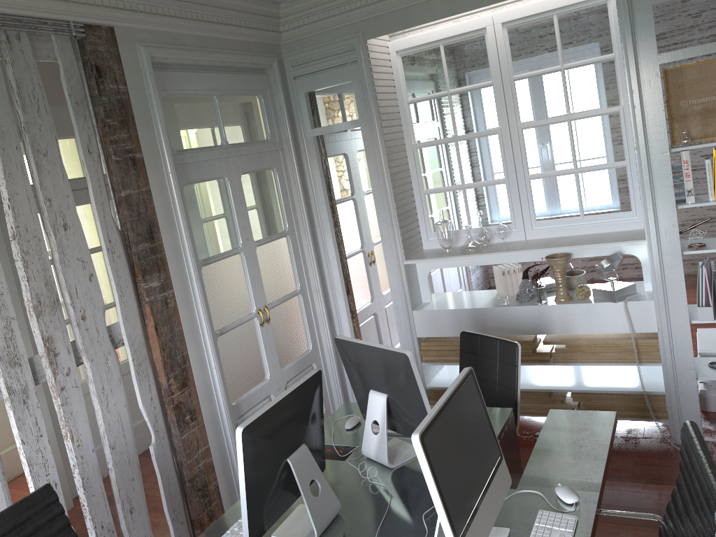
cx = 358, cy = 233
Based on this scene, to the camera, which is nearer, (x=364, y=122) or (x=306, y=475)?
(x=306, y=475)

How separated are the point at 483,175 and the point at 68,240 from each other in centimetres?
258

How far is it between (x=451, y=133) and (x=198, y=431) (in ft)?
8.03

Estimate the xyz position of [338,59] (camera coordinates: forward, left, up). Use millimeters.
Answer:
(4039, 125, 1140)

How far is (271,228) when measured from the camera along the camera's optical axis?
4059mm

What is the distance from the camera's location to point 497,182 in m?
4.09

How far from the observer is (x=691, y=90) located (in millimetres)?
3312

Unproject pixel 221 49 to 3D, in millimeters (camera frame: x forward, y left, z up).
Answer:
(3699, 817, 1103)

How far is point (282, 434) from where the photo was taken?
80.6 inches

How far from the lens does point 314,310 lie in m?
4.36

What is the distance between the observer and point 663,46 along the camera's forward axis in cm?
648

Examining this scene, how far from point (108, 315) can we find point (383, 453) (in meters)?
7.39

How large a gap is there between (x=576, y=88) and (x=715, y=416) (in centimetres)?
218

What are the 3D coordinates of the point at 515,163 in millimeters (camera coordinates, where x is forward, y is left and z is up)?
(4003, -1019, 457)

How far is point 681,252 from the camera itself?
3361 millimetres

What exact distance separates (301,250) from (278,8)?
1.60 m

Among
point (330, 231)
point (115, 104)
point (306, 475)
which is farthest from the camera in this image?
point (330, 231)

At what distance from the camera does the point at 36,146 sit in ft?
8.64

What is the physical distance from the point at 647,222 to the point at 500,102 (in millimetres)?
1178

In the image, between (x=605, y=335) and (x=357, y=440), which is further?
(x=605, y=335)

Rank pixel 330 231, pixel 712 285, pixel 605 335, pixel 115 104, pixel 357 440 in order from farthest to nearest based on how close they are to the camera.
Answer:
pixel 330 231 → pixel 605 335 → pixel 712 285 → pixel 115 104 → pixel 357 440

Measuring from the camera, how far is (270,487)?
6.59 feet
